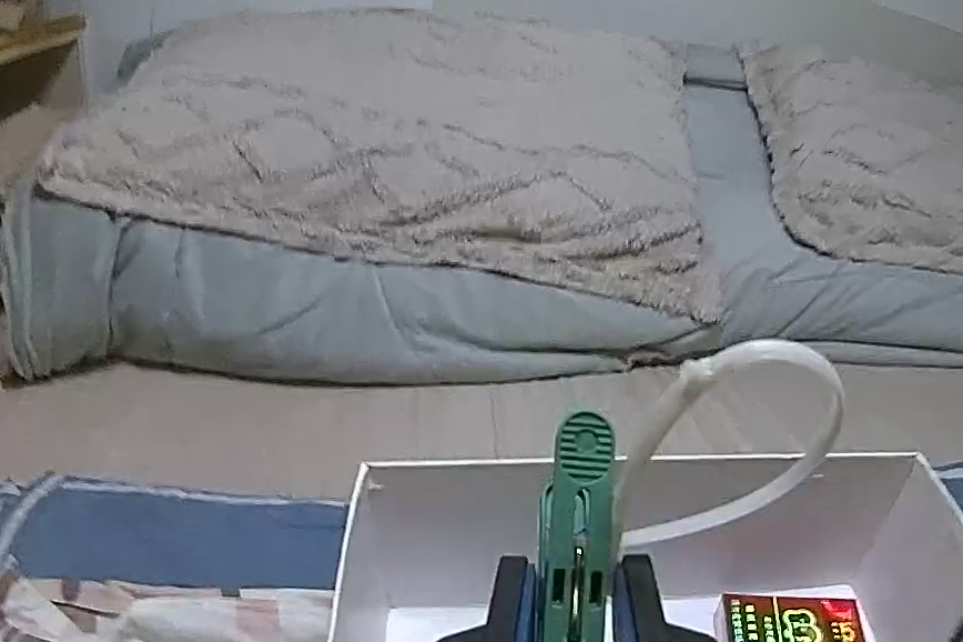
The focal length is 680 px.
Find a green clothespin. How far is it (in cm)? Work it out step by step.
Pixel: (577, 494)
Edge pixels: (537, 569), (611, 571)
Size in pixels = sqrt((611 - 537)^2 + (571 - 569)^2) = 74 px
Physical size ≈ 1.2 cm
Distance = focal length * physical size / size in pixels = 680 * 1.2 / 74 = 11.0 cm
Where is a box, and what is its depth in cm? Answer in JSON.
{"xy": [873, 524], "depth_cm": 38.4}
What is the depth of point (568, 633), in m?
0.102
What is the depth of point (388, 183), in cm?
60.0
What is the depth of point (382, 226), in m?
0.599
